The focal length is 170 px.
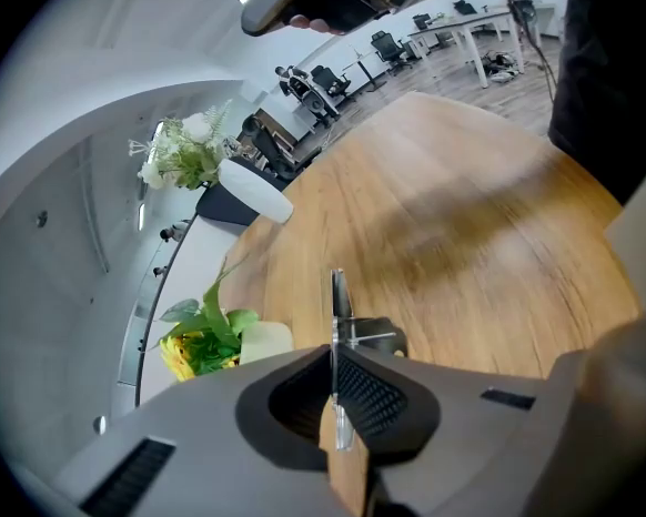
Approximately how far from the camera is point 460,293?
12.3 cm

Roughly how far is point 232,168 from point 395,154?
13.12 inches

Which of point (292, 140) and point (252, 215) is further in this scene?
point (292, 140)

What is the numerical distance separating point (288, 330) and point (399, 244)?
19.5 centimetres

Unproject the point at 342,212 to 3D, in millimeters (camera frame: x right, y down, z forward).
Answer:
(34, -81, 287)

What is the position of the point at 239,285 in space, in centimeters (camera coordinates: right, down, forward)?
(-25.3, 8.1, 47.2)

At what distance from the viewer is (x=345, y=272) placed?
0.226 m

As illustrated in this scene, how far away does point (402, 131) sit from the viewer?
0.272 metres

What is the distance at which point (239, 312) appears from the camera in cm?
18.8

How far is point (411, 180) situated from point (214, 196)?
0.995 m

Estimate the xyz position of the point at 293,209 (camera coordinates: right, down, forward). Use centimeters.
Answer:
(-7.9, -13.2, 43.4)

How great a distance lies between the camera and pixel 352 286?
208 millimetres

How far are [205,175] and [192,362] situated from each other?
0.330 metres

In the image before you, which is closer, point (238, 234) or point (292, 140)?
point (238, 234)

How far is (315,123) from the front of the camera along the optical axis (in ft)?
11.890

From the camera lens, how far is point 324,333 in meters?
0.204

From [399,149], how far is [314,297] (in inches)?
11.78

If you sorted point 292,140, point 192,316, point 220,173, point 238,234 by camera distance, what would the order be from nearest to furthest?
1. point 192,316
2. point 220,173
3. point 238,234
4. point 292,140

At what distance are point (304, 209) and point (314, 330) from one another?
0.279 m

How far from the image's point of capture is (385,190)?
23.8cm

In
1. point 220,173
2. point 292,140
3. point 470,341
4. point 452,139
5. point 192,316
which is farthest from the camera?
point 292,140

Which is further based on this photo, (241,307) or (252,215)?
(252,215)

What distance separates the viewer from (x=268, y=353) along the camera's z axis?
0.627 feet
